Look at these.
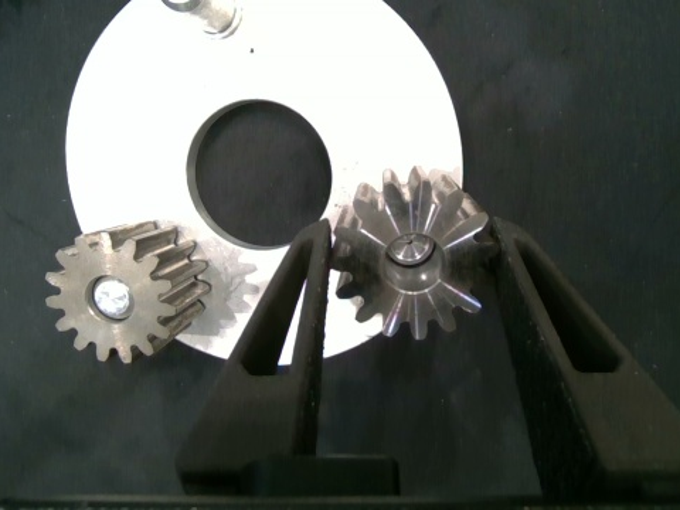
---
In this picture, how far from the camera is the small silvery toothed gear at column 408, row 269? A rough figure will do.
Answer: Roughly 4 in.
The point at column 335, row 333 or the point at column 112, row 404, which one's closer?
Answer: The point at column 335, row 333.
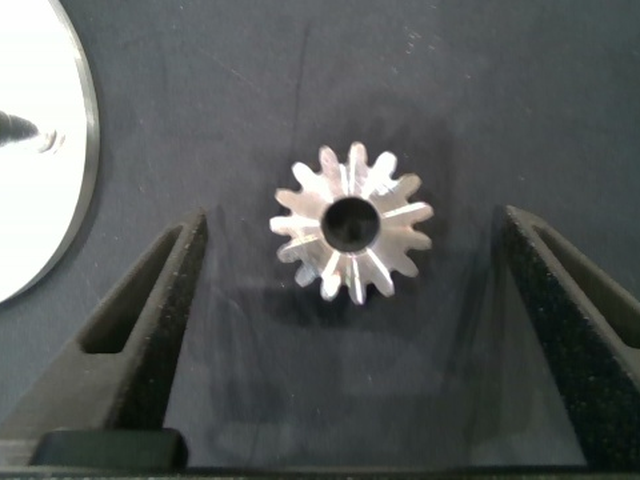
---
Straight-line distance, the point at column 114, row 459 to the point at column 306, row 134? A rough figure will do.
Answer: Roughly 4 in.
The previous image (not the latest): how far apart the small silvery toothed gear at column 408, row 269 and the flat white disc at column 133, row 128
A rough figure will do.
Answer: Roughly 4 in.
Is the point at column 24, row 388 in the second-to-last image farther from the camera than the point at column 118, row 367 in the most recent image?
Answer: Yes.
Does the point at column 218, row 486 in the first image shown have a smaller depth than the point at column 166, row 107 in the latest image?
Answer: Yes.
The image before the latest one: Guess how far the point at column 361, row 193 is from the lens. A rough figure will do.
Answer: Roughly 5 in.
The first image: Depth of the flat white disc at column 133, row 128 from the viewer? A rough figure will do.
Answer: Roughly 6 in.
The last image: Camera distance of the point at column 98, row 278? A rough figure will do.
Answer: Roughly 6 in.
